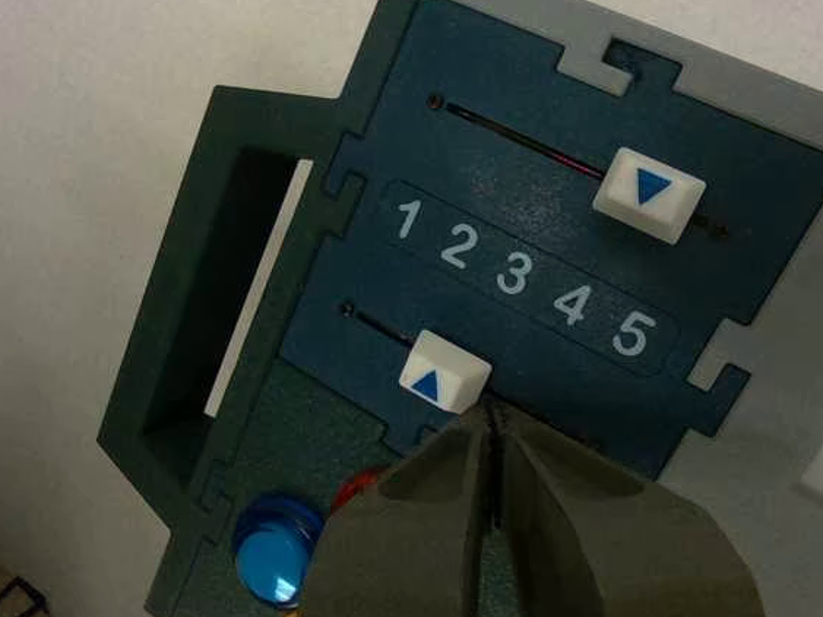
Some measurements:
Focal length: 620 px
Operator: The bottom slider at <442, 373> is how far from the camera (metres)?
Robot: ~0.140 m
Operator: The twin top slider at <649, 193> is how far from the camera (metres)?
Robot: ~0.121 m
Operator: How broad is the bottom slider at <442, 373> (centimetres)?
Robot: ~1.9 cm
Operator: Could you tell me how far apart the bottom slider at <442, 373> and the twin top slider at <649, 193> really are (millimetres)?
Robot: ~58 mm
